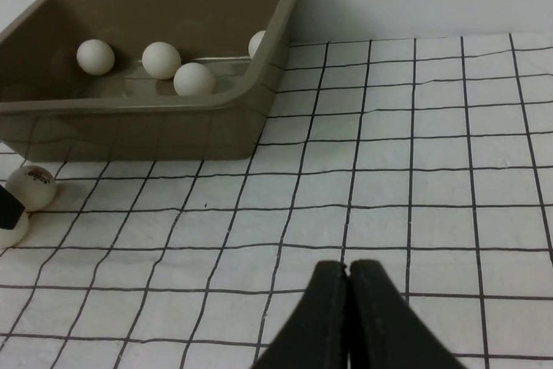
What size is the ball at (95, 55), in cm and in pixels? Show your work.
Actual size ≈ 4.0 cm
Edges: (95, 39), (95, 75)
Size in pixels = 75 - 39 = 36 px
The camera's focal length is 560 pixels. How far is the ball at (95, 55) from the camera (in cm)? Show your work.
Depth = focal length * actual size / size in pixels = 560 * 4.0 / 36 = 62.2 cm
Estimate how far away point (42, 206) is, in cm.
48.8
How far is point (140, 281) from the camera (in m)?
0.421
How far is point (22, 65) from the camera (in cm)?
57.6
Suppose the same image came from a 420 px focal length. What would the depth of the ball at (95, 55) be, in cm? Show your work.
Depth = focal length * actual size / size in pixels = 420 * 4.0 / 36 = 46.7 cm
